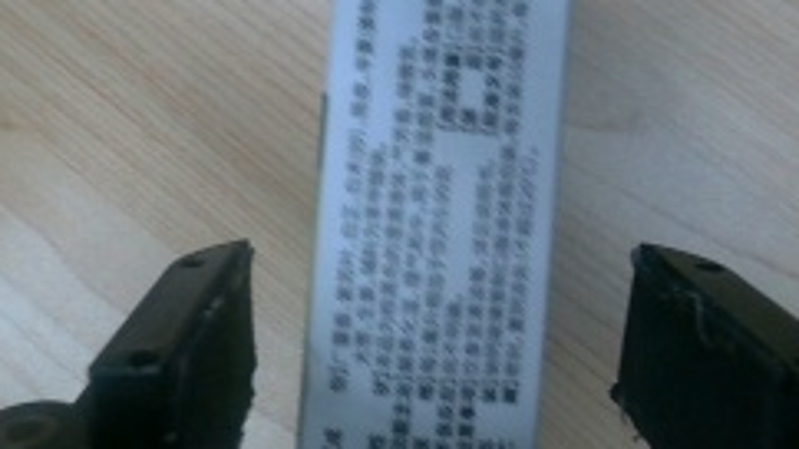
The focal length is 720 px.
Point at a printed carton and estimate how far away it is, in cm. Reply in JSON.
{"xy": [437, 278], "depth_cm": 8.1}
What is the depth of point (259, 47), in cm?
17.3
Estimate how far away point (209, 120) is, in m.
0.173
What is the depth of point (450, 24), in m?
0.080
